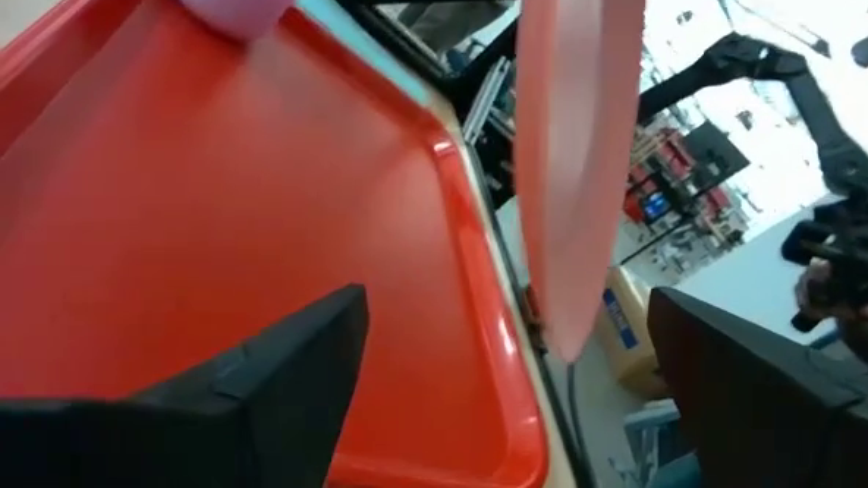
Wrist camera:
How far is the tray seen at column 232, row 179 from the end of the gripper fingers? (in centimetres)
About 25.4 centimetres.
